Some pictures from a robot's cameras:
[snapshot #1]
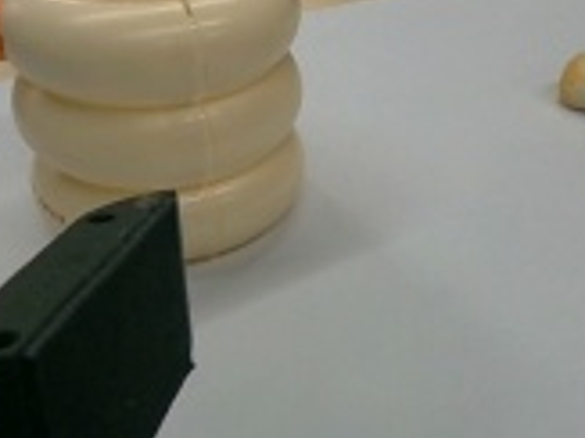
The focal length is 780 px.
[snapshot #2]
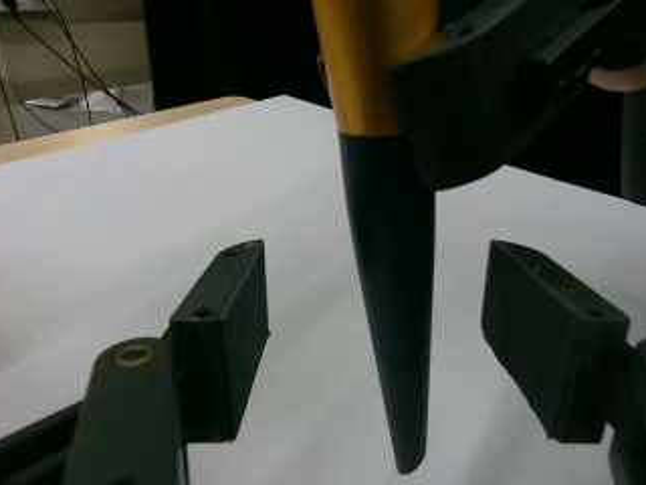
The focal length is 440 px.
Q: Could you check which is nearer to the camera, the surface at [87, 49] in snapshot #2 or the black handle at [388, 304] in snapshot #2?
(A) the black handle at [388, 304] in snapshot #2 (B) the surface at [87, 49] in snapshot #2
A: (A)
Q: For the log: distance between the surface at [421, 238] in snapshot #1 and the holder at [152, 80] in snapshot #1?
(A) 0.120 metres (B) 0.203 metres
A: (A)
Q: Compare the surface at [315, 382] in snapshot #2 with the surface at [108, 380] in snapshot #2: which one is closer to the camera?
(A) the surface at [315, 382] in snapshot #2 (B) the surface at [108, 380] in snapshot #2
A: (B)
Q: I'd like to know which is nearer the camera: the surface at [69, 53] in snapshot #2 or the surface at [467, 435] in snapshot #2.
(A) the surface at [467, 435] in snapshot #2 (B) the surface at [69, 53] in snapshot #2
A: (A)
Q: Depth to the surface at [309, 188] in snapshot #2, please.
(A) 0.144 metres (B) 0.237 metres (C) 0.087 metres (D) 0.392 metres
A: (D)
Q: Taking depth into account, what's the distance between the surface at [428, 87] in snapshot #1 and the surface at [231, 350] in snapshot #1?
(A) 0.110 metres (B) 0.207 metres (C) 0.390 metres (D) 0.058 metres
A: (B)
